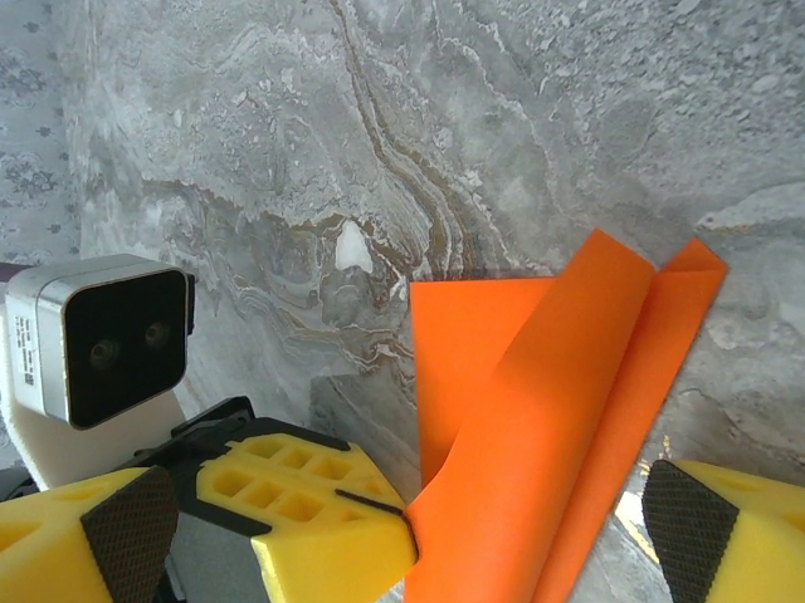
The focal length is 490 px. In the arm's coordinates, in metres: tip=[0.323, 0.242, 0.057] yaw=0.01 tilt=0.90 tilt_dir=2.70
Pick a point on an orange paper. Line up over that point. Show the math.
Orange paper: at (546, 376)
Where the gripper would land: (479, 458)
Error right in the picture ≈ 0.015 m
Error up in the picture ≈ 0.021 m
Picture right, in the arm's axes = (cos(yaw), sin(yaw)) = (cos(0.01), sin(0.01)) = (1.000, 0.010)
Picture up, in the arm's axes = (-sin(yaw), cos(yaw)) = (-0.010, 1.000)
Move = error right · picture right + error up · picture up = 0.015 · (1.000, 0.010) + 0.021 · (-0.010, 1.000) = (0.015, 0.021) m
New position = tip + move = (0.323, 0.242) + (0.015, 0.021) = (0.338, 0.263) m
Length of the move = √(0.015² + 0.021²) = 0.026 m
Lined up before the move (within 0.02 m)? 0.026 ≥ 0.02, so no
